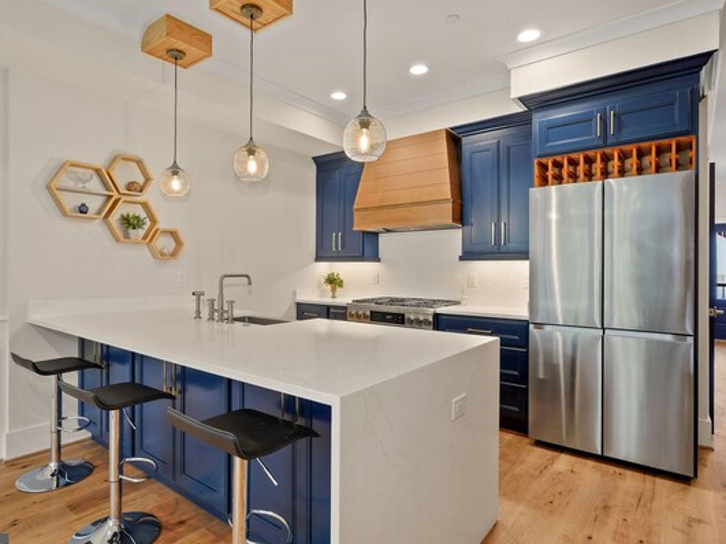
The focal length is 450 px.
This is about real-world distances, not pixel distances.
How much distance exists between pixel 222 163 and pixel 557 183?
2947mm

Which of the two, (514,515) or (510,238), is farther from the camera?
(510,238)

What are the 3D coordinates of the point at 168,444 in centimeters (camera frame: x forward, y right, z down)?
(244, -107, 95)

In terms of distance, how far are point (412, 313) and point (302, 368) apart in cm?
246

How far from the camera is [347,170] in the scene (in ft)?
16.4

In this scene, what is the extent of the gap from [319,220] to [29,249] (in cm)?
292

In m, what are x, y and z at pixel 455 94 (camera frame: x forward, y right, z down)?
(4.05, 0.83, -1.59)

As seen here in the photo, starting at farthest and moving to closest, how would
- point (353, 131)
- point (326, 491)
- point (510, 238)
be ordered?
point (510, 238) → point (353, 131) → point (326, 491)

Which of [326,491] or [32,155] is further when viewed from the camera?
[32,155]

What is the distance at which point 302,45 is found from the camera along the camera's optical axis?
10.5 feet

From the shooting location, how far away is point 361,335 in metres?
2.35

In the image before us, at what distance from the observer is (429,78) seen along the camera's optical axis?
3771 millimetres

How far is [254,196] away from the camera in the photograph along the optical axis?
4563mm

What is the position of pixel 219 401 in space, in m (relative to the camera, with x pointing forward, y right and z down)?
(2.14, -0.69, 0.62)

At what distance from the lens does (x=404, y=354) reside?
6.07ft

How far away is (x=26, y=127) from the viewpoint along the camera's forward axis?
117 inches

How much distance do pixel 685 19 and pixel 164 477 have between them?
13.3 ft

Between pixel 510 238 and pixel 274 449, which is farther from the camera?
pixel 510 238

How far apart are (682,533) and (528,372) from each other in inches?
52.4

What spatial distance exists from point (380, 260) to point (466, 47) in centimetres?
239

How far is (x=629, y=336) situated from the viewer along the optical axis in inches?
115

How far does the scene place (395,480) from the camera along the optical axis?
5.01ft

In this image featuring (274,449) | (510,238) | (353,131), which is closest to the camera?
(274,449)
